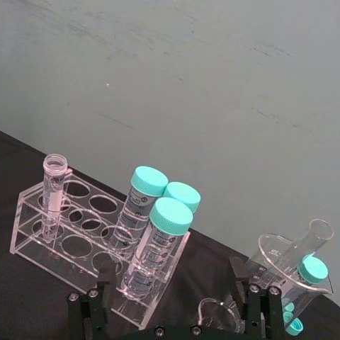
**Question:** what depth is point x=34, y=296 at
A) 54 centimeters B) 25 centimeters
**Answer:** B) 25 centimeters

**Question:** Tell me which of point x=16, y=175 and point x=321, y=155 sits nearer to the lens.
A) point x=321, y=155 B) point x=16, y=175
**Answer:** B) point x=16, y=175

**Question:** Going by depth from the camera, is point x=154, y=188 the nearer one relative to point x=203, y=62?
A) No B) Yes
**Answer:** B) Yes

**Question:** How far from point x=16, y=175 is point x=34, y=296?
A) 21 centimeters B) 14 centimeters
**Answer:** A) 21 centimeters

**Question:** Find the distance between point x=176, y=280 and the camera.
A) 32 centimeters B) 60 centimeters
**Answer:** A) 32 centimeters

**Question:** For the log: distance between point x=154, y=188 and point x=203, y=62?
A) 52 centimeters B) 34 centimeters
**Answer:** A) 52 centimeters

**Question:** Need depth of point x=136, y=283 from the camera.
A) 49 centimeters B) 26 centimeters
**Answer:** B) 26 centimeters

